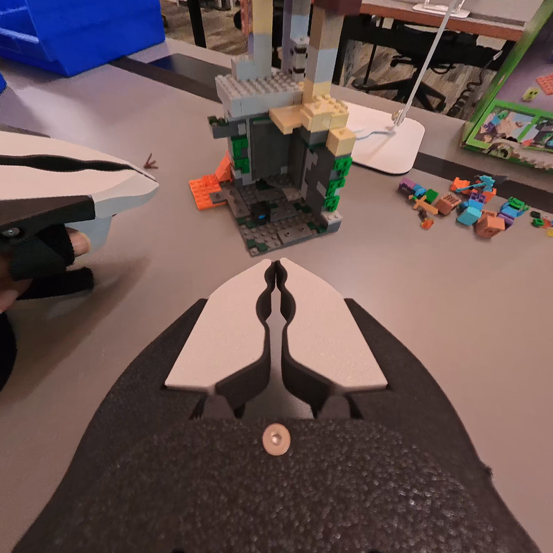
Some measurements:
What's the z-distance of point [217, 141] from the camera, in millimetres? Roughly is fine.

328 millimeters.

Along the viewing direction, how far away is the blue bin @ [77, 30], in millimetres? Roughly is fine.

399 millimeters.

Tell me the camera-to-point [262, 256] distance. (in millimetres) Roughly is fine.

222 millimeters.

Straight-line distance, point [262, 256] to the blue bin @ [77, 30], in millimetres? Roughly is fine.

550 millimeters.

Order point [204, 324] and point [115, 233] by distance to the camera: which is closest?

Point [204, 324].

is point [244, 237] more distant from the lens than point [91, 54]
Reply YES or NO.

NO.

